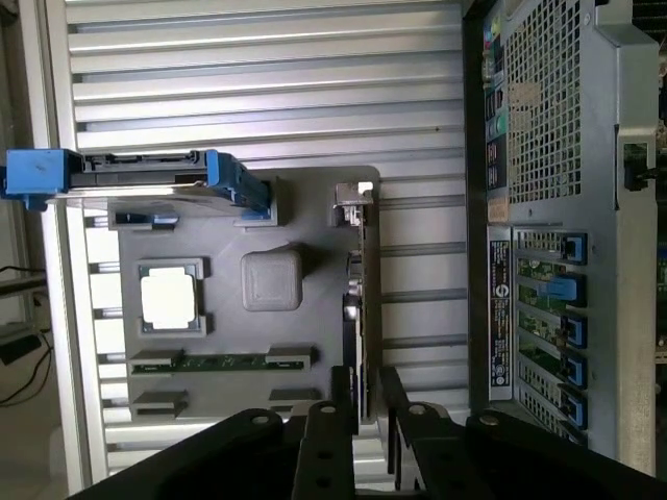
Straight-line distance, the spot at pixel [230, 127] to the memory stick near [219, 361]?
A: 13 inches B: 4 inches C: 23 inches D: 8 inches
D

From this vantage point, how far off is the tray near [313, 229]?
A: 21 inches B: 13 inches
B

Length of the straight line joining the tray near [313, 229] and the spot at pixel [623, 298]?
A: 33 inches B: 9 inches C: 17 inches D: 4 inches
B

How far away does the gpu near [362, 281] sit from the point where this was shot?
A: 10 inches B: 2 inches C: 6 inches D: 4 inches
A

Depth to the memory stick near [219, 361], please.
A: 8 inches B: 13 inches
B

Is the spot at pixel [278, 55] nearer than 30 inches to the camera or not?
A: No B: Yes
B

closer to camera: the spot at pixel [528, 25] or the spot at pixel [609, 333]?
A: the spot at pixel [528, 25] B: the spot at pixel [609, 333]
B

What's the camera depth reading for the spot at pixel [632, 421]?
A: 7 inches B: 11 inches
A

